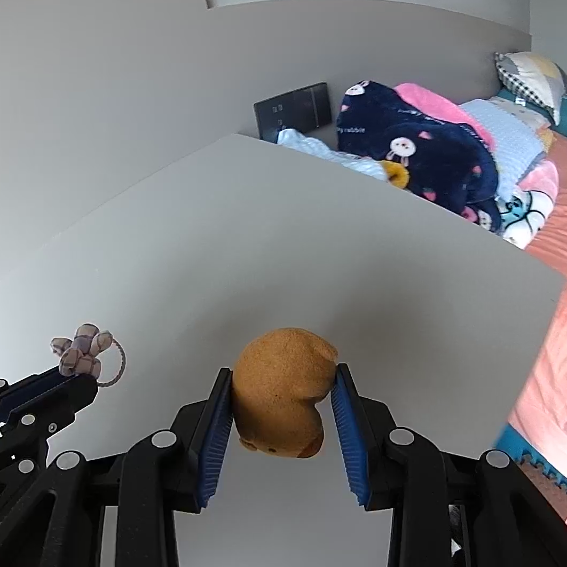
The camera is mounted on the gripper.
Q: I'm curious how wide the orange plush toy located at (x=283, y=372) is. Use mm. No need to be exact. Return JSON.
A: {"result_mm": 31}
Q: Work out how far the orange plush toy located at (x=283, y=372) is from the camera's viewpoint. Use mm. No need to be exact. Return JSON.
A: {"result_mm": 103}
Q: Tell me the distance between the camera and the navy rabbit blanket. Use mm. No need to be exact. Return JSON.
A: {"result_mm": 413}
